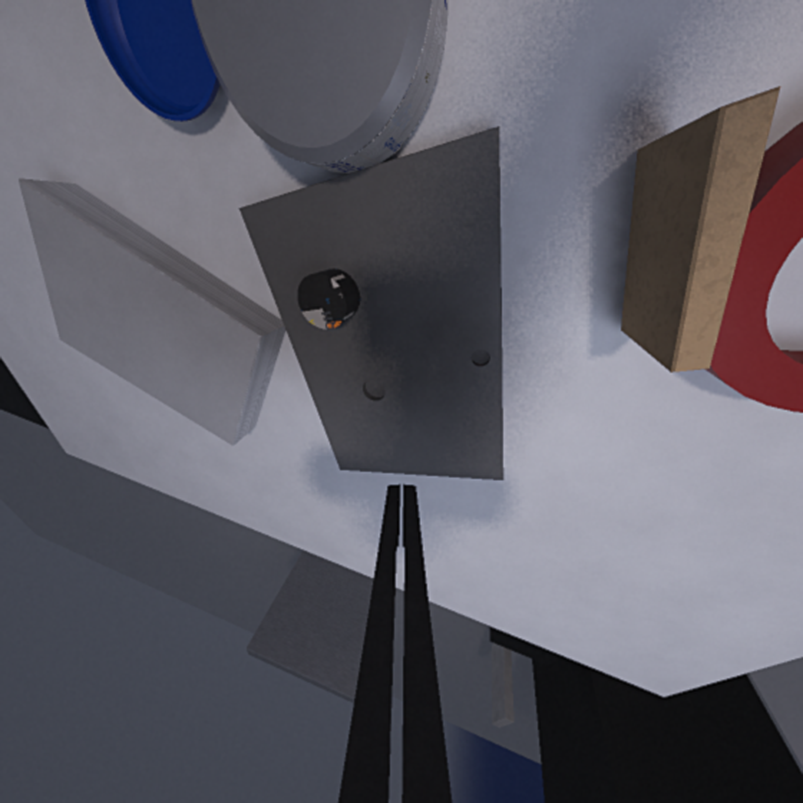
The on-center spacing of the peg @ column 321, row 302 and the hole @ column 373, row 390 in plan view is 2.4 inches.
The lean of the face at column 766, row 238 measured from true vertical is 90 deg.
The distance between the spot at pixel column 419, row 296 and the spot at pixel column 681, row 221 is 3.8 inches.
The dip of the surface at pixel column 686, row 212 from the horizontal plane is 90 deg.
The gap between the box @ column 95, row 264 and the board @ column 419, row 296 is 0.3 inches.
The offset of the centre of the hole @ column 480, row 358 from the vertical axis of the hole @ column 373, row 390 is 2.7 inches.
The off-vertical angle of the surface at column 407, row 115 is 0 deg.
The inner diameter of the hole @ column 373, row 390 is 0.6 inches.
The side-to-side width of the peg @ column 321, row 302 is 1.1 inches.
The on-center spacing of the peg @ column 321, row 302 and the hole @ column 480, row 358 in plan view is 3.4 inches.
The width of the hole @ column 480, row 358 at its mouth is 0.4 inches.
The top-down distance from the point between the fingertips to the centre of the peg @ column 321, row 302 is 3.6 inches.
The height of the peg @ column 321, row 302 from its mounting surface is 0.7 inches.
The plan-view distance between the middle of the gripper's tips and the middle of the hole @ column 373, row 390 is 1.5 inches.
